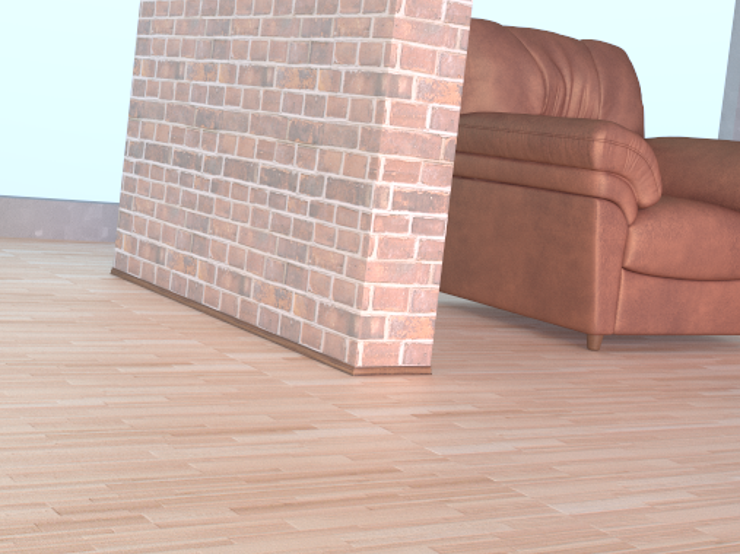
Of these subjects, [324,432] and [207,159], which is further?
[207,159]

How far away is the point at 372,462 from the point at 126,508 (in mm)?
486

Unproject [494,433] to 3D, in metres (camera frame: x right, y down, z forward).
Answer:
(0.23, 0.29, 2.41)

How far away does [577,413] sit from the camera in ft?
8.77

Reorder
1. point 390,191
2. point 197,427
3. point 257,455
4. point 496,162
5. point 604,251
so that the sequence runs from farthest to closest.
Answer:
point 496,162 > point 604,251 > point 390,191 > point 197,427 > point 257,455

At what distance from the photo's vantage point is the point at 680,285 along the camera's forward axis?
143 inches

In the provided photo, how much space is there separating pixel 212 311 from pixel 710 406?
1.29 metres

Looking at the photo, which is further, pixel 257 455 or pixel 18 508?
pixel 257 455

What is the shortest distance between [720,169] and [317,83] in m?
1.50

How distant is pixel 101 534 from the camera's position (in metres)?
1.64

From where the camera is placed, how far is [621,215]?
11.3 ft

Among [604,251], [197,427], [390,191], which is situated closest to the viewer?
[197,427]

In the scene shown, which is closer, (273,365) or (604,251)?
(273,365)

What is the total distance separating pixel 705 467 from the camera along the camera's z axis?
232cm

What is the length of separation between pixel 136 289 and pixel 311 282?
91 cm

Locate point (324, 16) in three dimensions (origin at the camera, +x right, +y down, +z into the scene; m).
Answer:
(-0.10, -0.60, 2.97)

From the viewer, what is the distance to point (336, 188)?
114 inches

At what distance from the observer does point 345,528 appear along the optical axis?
5.79 ft

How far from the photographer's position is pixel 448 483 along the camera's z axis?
2.04 meters

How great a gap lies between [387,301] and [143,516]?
1179mm

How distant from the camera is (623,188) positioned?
3.43 m

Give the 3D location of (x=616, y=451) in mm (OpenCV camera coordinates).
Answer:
(452, 319, 2374)

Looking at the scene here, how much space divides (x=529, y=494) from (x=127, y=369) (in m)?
0.96
